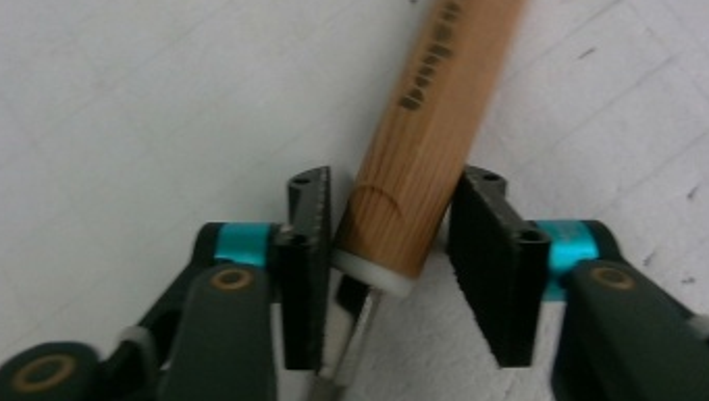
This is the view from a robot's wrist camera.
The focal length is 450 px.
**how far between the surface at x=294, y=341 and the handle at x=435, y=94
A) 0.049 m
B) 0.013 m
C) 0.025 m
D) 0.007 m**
A

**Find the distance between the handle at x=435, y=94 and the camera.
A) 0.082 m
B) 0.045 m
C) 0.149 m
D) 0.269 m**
A

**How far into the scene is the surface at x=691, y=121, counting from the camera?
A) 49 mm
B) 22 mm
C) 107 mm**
C

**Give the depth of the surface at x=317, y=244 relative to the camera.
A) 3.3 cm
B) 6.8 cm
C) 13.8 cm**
B

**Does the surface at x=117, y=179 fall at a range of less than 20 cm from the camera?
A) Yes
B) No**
A

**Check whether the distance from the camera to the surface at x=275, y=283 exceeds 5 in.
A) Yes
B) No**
B

